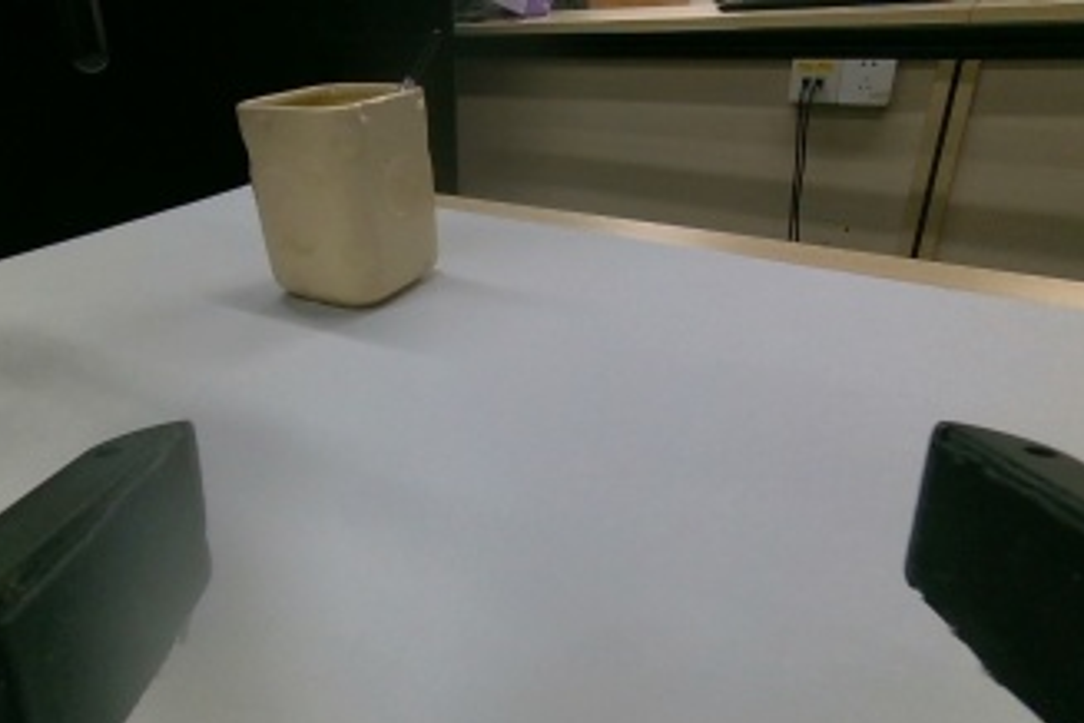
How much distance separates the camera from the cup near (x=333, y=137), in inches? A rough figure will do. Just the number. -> 14
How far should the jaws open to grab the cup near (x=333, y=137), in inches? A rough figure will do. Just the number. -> 4
